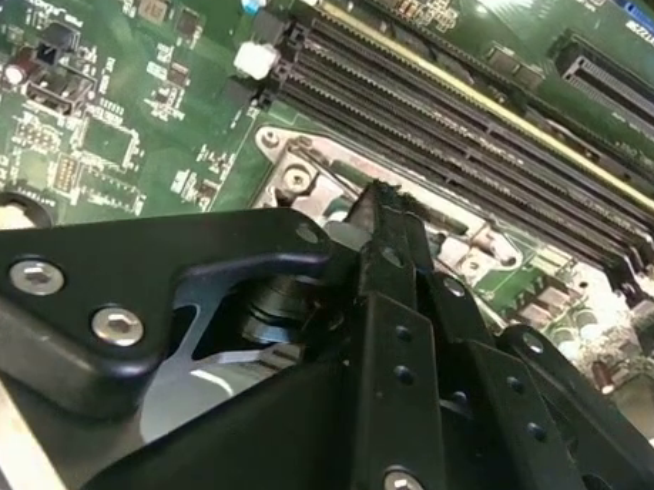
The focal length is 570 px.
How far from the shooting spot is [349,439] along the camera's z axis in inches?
2.70

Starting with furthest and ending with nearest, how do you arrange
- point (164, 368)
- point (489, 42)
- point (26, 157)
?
1. point (26, 157)
2. point (489, 42)
3. point (164, 368)

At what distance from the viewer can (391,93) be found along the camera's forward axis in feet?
0.539

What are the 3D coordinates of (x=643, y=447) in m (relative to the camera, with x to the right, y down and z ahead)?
(0.055, 0.035, 0.095)

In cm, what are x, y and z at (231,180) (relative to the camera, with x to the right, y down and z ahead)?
(-3.2, -2.2, 19.0)

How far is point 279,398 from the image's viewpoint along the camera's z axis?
0.077 m

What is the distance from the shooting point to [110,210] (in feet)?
0.670

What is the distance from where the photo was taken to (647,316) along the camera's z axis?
0.212 meters

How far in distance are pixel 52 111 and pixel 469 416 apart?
158 millimetres

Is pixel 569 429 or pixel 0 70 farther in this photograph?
pixel 0 70

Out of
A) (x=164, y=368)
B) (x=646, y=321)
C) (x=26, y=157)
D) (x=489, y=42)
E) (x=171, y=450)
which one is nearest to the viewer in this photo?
(x=171, y=450)

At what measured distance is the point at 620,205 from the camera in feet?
0.582

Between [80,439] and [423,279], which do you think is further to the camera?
[423,279]

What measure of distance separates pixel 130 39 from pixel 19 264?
10.9cm

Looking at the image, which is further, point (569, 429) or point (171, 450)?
point (569, 429)

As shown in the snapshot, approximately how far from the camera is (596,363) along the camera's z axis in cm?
23.2

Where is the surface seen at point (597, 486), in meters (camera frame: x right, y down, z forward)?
(0.045, 0.040, 0.091)

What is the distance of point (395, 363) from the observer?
0.273 feet

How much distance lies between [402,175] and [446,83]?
0.038m

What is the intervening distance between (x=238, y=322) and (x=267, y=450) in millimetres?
41

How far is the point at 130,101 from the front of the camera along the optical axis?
0.573 feet

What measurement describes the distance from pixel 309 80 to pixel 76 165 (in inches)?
3.46

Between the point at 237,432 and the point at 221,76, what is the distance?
0.402 ft
